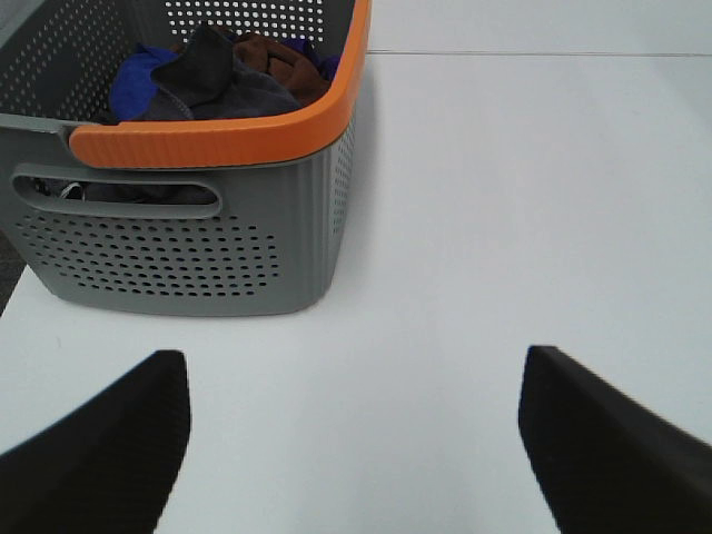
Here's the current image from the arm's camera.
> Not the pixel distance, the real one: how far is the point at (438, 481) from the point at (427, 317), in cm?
Approximately 12.5 cm.
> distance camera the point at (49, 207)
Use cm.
Approximately 33.3 cm.
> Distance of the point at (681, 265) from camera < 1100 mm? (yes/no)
Yes.
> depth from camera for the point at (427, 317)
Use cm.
Approximately 43.7 cm.
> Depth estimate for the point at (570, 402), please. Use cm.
Approximately 9.8 cm.
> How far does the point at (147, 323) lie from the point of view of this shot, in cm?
Approximately 43.0 cm.
